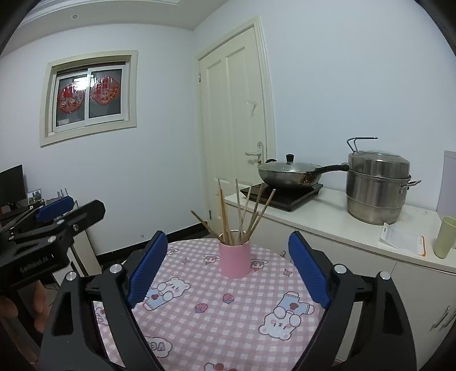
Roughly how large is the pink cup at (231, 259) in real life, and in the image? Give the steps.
True span ~ 7.7 cm
Edges: (219, 260), (250, 259)
Span in the image = sqrt((250 - 219)**2 + (260 - 259)**2) = 31 px
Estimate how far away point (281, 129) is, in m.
1.07
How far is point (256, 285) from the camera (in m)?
0.38
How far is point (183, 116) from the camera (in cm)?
173.3
